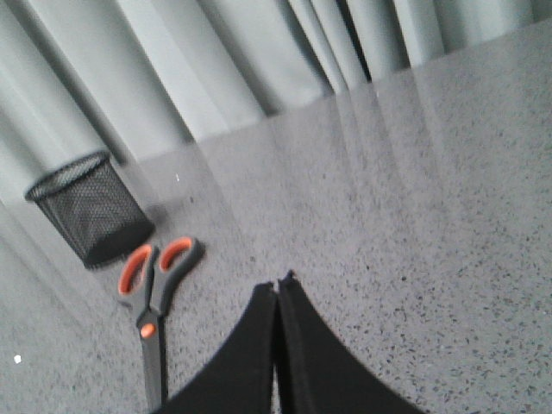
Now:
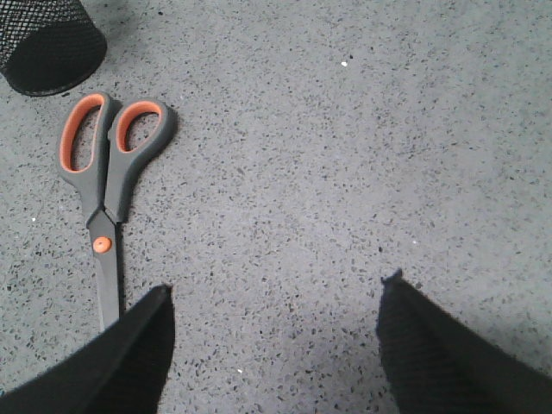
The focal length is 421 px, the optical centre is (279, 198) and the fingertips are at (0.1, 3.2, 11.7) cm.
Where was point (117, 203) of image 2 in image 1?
[160, 302]
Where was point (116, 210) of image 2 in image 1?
[159, 306]
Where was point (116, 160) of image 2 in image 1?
[159, 277]
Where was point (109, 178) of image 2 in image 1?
[154, 289]
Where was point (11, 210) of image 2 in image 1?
[80, 336]
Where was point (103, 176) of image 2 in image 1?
[149, 289]
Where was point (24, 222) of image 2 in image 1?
[89, 341]
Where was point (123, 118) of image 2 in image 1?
[164, 253]
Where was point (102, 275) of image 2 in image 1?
[147, 353]
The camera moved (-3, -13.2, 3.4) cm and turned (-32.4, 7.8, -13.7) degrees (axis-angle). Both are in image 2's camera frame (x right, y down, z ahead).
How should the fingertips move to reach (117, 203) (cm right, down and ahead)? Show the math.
Match in image 1: (160, 302)
Lens distortion: small
With the camera's turn undone = (160, 302) rotated by (32.4, -7.8, 13.7) degrees = (94, 15)
Disparity in y = 15 - 203 = -188 px
Pixels from centre = 15 - 198 = -183 px
Depth = (focal length × move down - pixels from centre × move ahead) / disparity = (421 × (-13.2) - (-183) × 3.4) / (-188) = (-5557.2 - (-622.2)) / (-188) = -4935 / (-188) = 26.2 cm
Right of the camera = (x - centre x) × depth / focal length = (117 - 279) × 26.2 / 421 = -10.1 cm
Down from the camera = (y - centre y) × depth / focal length = (203 - 198) × 26.2 / 421 = 0.3 cm
Offset = (right, down, depth) - fingertips = (-10.1, 0.3, 26.2) - (0.1, 3.2, 11.7) = (-10.2, -2.9, 14.5) cm
Would the fingertips close on that exact spot? no
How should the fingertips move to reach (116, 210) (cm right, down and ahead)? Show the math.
Match in image 1: (159, 306)
Lens distortion: small
With the camera's turn undone = (159, 306) rotated by (32.4, -7.8, 13.7) degrees = (93, 19)
Disparity in y = 19 - 210 = -191 px
Pixels from centre = 19 - 198 = -179 px
Depth = (focal length × move down - pixels from centre × move ahead) / disparity = (421 × (-13.2) - (-179) × 3.4) / (-191) = (-5557.2 - (-608.6)) / (-191) = -4948.6 / (-191) = 25.9 cm
Right of the camera = (x - centre x) × depth / focal length = (116 - 279) × 25.9 / 421 = -10.0 cm
Down from the camera = (y - centre y) × depth / focal length = (210 - 198) × 25.9 / 421 = 0.7 cm
Offset = (right, down, depth) - fingertips = (-10.0, 0.7, 25.9) - (0.1, 3.2, 11.7) = (-10.1, -2.5, 14.2) cm
Would the fingertips close on that exact spot? no
